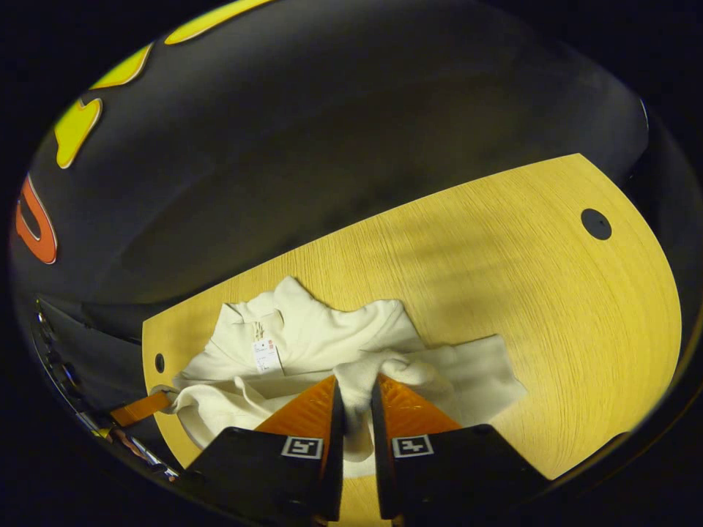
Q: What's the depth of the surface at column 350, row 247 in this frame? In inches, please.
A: 12.4in.
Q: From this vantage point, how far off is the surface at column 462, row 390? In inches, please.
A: 7.0in.
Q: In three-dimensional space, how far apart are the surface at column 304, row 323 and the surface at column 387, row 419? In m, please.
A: 0.208m.
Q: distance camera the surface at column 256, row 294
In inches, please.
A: 13.0in.
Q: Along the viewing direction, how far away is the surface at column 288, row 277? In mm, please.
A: 320mm.
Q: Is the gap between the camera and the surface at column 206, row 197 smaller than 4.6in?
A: Nope.
